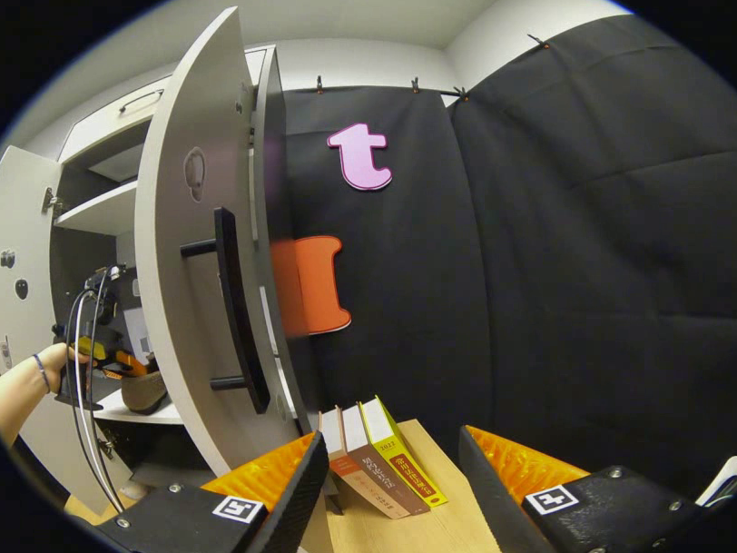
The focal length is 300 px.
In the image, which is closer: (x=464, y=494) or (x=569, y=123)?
(x=464, y=494)

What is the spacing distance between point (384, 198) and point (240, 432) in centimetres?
89.1

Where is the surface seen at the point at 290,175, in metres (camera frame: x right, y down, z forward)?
(-0.257, -0.379, 0.881)

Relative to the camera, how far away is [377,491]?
0.37 m

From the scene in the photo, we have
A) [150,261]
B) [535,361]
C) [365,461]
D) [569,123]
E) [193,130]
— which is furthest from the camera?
[535,361]

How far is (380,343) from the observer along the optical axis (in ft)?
2.97

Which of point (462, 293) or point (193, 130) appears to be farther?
point (462, 293)

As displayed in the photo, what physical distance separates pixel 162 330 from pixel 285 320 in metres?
0.28

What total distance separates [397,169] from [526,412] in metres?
1.11

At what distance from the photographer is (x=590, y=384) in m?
0.61

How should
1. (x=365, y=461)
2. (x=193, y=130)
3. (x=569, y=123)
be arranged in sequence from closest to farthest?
1. (x=193, y=130)
2. (x=365, y=461)
3. (x=569, y=123)

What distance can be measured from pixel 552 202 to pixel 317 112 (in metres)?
0.90

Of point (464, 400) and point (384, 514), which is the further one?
point (464, 400)

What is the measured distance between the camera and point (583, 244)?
2.164ft

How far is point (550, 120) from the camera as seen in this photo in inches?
26.15

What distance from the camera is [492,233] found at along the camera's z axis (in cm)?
99.4

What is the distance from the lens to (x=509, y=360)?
91.7cm

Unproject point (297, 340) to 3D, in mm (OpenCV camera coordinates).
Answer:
(-127, 126, 490)

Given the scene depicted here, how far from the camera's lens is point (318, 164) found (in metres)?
0.90

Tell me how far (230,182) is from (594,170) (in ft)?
2.80

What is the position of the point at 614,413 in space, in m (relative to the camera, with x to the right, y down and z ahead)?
(0.701, 0.430, 0.509)

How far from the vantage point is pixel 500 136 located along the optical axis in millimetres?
914

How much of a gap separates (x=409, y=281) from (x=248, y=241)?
0.65 metres
